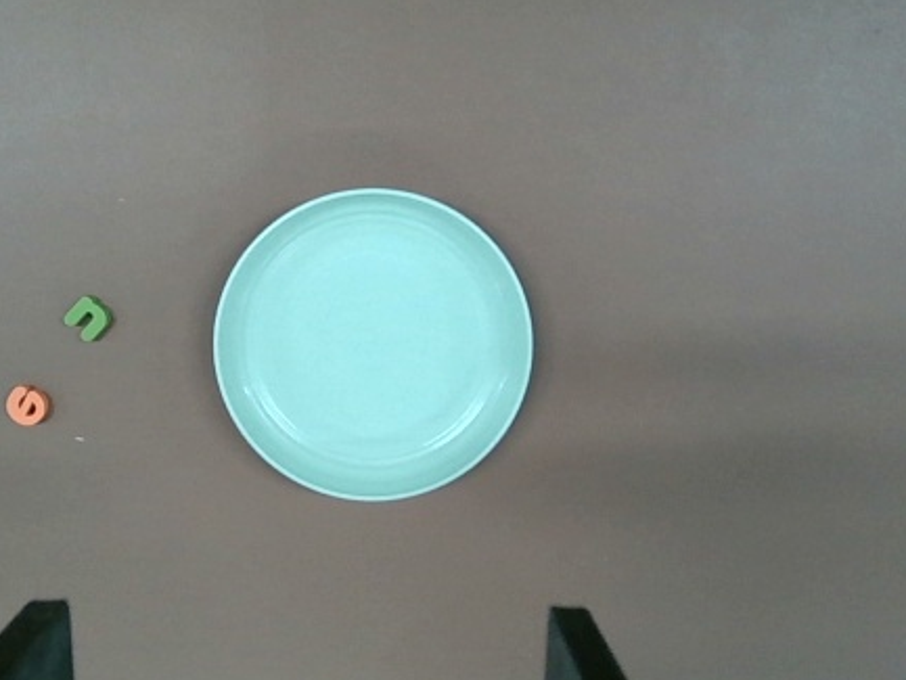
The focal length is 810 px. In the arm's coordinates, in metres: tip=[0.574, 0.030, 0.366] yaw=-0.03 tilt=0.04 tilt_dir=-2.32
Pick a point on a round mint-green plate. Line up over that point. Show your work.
Round mint-green plate: pixel (371, 321)
Going straight down, the gripper lands at: (362, 339)
Offset right in the image ≈ 0.006 m
Offset up in the image ≈ 0.011 m
Image right, in the arm's axes = (cos(yaw), sin(yaw)) = (cos(-0.03), sin(-0.03)) = (1.000, -0.030)
Image up, in the arm's axes = (-sin(yaw), cos(yaw)) = (0.030, 1.000)
Move = offset right × image right + offset up × image up = 0.006 × (1.000, -0.030) + 0.011 × (0.030, 1.000) = (0.006, 0.011) m
Goal = tip + move = (0.574, 0.030) + (0.006, 0.011) = (0.580, 0.041) m
Length of the move = √(0.006² + 0.011²) = 0.013 m
Already lined up (within 0.02 m)? 0.013 < 0.02, so yes
